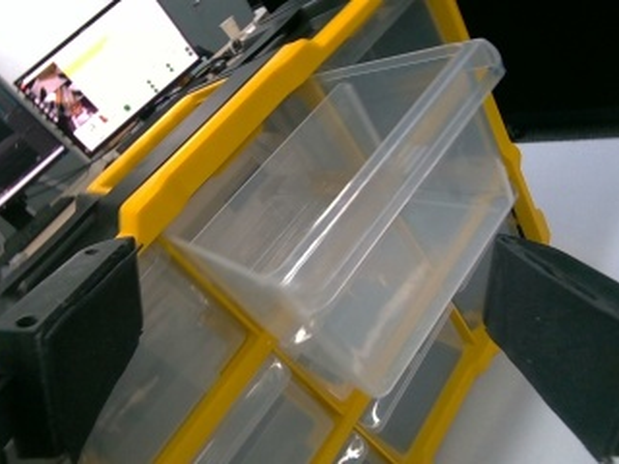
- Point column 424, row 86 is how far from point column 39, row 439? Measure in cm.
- approximately 18.0 cm
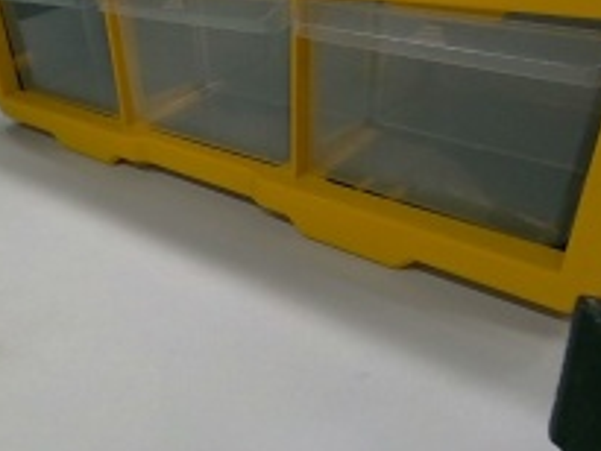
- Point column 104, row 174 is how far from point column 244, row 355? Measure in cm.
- approximately 18.0 cm
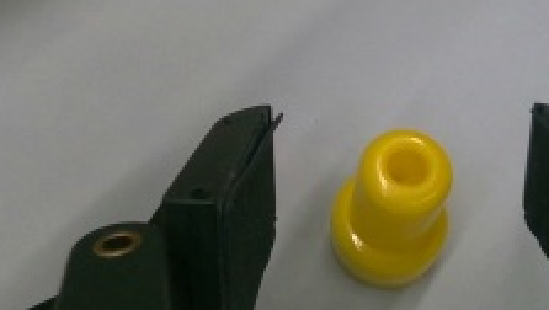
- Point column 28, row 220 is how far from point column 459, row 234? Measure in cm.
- approximately 10.3 cm
